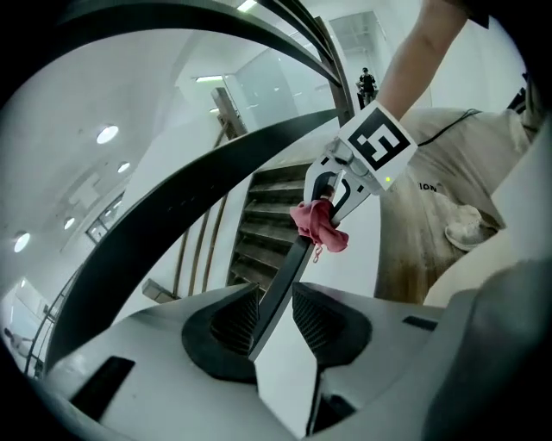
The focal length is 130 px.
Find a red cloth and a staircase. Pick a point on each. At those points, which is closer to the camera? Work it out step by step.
Red cloth: at (311, 218), depth ≈ 20.2 cm
Staircase: at (267, 232), depth ≈ 143.5 cm
Compare the depths: 20.2 < 143.5
Answer: red cloth
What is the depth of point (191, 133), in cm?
120.6
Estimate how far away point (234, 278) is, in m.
1.56
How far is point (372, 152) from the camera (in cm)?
11.9
